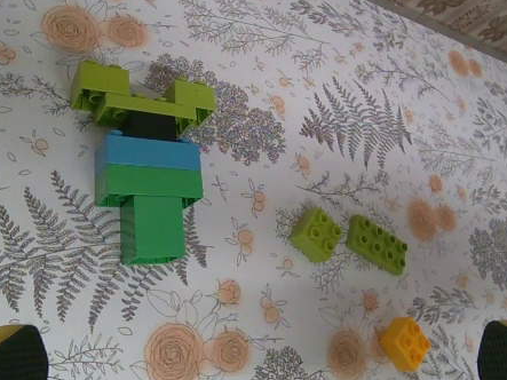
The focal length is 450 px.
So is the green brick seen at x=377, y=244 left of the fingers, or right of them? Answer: The green brick seen at x=377, y=244? right.
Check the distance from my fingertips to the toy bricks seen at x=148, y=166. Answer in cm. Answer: Around 21 cm to the toy bricks seen at x=148, y=166.
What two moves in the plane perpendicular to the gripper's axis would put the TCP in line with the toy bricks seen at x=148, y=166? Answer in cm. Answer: Aligning the claw with the toy bricks seen at x=148, y=166 in gripper coordinates takes 7 cm to the left and 4 cm down.
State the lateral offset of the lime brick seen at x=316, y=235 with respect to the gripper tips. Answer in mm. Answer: 48 mm to the right, approximately.
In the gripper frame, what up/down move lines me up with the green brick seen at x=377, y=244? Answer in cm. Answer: The gripper's vertical error to the green brick seen at x=377, y=244, expressed in its own frame, is 15 cm down.
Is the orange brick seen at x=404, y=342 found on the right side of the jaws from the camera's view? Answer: Yes
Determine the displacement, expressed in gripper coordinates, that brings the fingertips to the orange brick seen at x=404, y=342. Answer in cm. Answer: In the end effector's frame, the offset from the fingertips to the orange brick seen at x=404, y=342 is 12 cm to the right, 21 cm down and 20 cm forward.
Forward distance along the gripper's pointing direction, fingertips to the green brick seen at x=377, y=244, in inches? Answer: Approximately 10 in.
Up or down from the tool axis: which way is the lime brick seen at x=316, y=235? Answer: In gripper coordinates, pointing straight at the lime brick seen at x=316, y=235 requires the gripper to move down.
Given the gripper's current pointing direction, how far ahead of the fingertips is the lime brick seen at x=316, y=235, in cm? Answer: Estimated 23 cm.
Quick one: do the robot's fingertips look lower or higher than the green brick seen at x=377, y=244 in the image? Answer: The robot's fingertips are lower in the image.
